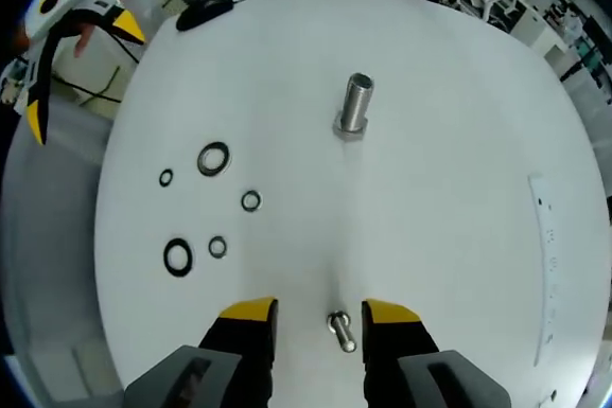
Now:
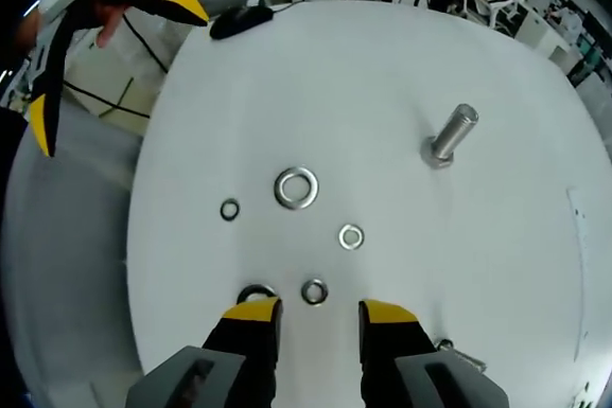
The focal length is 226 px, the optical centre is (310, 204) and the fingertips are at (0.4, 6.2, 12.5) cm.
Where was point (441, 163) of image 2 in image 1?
[350, 135]
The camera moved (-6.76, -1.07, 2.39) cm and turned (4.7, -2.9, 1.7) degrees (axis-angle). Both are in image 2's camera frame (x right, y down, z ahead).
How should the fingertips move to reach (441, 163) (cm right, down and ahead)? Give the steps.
Same point in image 1: (350, 135)
Lens distortion: too large to triangulate
Estimated depth ≈ 16.8 cm
Right of the camera ≈ 11.2 cm
Down from the camera ≈ -3.5 cm
Offset = (right, down, depth) − fingertips = (11.2, -3.5, 16.8) − (0.4, 6.2, 12.5) = (10.8, -9.7, 4.3) cm
Between the fingers? no
